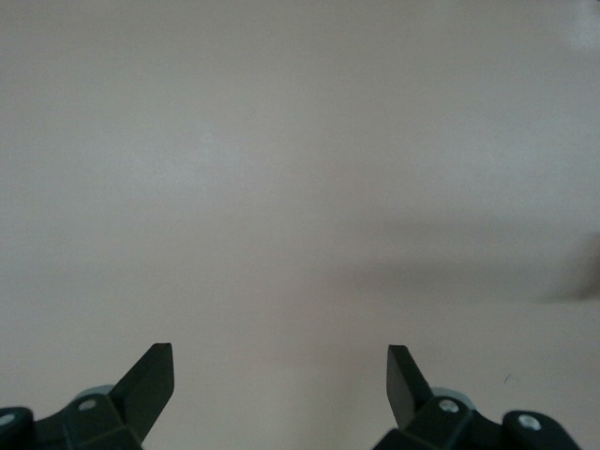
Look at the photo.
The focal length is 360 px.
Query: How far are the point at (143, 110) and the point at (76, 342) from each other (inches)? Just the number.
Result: 17.1
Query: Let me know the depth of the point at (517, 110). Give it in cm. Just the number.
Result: 60.4
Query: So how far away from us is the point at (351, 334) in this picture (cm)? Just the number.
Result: 64.8
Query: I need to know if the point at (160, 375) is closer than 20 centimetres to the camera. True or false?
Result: True.
